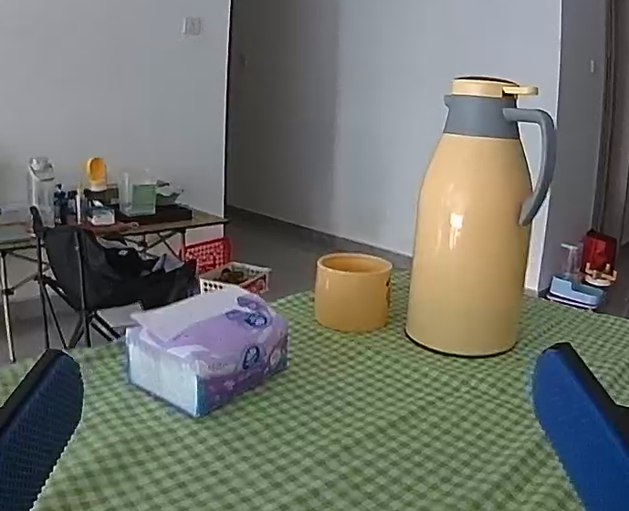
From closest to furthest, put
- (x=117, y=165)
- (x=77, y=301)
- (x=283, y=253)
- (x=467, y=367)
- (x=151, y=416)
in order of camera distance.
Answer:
(x=151, y=416) < (x=467, y=367) < (x=77, y=301) < (x=117, y=165) < (x=283, y=253)

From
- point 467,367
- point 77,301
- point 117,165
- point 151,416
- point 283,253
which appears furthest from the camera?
point 283,253

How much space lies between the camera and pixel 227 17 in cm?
277.2

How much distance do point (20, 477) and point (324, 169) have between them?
3863 mm

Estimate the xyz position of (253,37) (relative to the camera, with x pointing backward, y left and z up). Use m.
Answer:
(-4.163, 0.480, 1.699)

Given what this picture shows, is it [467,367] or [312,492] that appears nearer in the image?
[312,492]

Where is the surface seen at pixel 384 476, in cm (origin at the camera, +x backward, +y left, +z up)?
(-41.8, -5.5, -17.5)

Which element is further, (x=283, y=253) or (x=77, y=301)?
(x=283, y=253)

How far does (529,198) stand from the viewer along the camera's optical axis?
1.876 ft

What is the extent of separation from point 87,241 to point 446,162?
1233 millimetres

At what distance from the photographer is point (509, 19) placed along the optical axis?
271.0 centimetres

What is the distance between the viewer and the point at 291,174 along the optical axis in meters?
4.134

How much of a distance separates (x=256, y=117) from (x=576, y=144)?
7.993 feet

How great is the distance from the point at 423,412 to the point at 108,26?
7.943 feet

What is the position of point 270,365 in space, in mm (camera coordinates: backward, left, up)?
(-560, 44, -111)

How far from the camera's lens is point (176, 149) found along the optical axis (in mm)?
2757

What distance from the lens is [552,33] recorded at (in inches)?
100.76

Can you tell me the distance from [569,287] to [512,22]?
146.1 cm

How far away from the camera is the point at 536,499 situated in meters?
0.378

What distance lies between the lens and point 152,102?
8.524 feet

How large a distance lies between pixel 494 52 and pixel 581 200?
1.056 meters

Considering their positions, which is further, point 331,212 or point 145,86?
point 331,212

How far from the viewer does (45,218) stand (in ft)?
6.491
